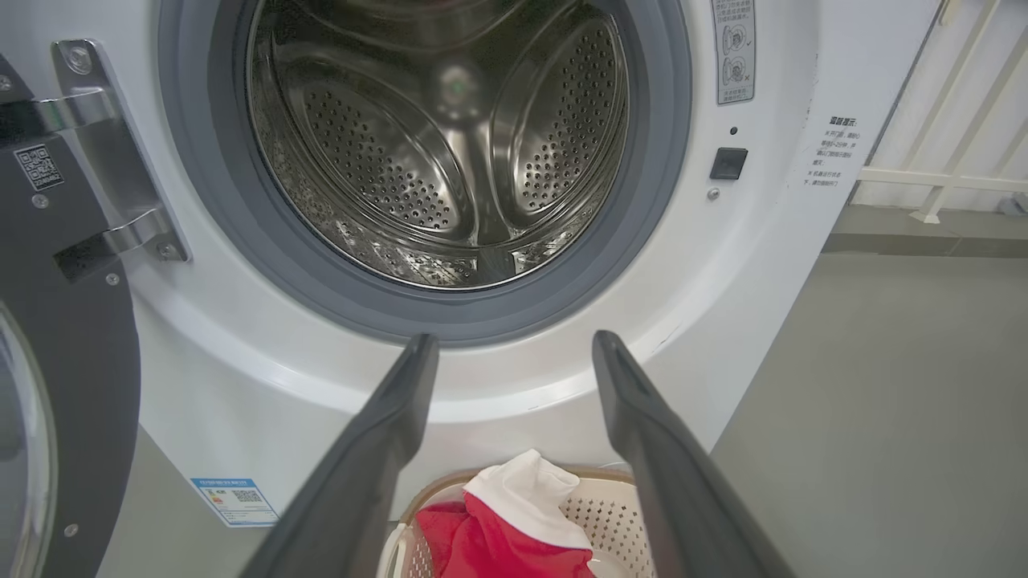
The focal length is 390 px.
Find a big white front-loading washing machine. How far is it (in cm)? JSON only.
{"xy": [508, 175], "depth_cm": 62.4}
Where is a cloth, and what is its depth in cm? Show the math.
Position in the image: (501, 535)
Edges: (417, 513), (562, 513)
Size in pixels = 562 − 417 = 145 px
True size ≈ 14.9 cm
Depth = focal length × true size / size in pixels = 390 × 14.9 / 145 = 40.1 cm
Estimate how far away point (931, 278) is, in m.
1.07
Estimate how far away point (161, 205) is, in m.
0.27
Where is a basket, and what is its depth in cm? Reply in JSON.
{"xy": [601, 508], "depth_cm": 45.1}
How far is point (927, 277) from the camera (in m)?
1.08
